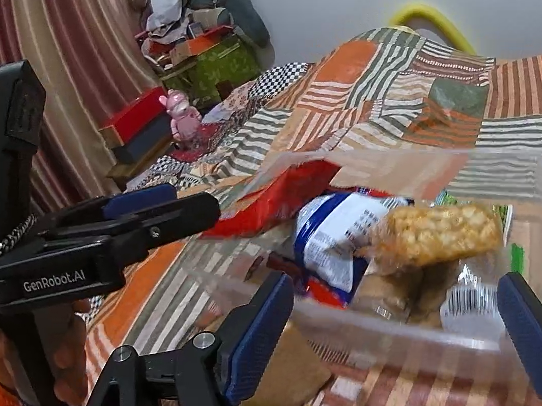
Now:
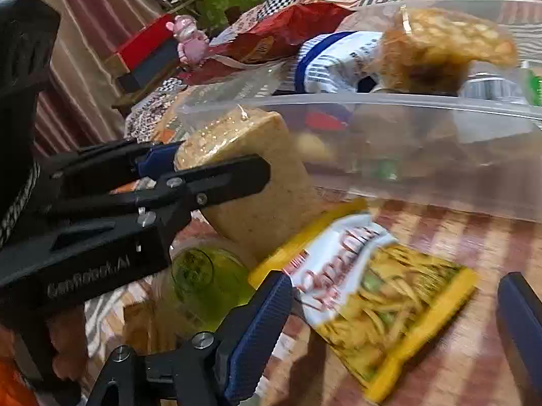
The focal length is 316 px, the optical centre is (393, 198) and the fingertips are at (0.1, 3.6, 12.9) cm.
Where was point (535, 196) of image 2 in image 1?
[509, 366]
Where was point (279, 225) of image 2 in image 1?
[296, 393]
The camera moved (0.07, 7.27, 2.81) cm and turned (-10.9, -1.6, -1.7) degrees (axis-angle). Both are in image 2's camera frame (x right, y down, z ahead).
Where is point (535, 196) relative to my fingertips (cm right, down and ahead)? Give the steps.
Match in image 1: (509, 366)
Lens distortion: too large to triangulate
Depth ≈ 13.8 cm
Right of the camera ≈ 6.7 cm
Down from the camera ≈ -0.1 cm
From the fingertips = (right, down, depth) − fingertips = (6.7, -0.1, 13.8) − (0.1, 3.6, 12.9) = (6.6, -3.7, 0.9) cm
Between the fingers? no
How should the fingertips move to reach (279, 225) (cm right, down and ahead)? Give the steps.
Match in image 1: (296, 393)
Lens distortion: too large to triangulate
Depth ≈ 15.2 cm
Right of the camera ≈ -5.7 cm
Down from the camera ≈ 1.4 cm
From the fingertips = (right, down, depth) − fingertips = (-5.7, 1.4, 15.2) − (0.1, 3.6, 12.9) = (-5.8, -2.2, 2.3) cm
Between the fingers? no
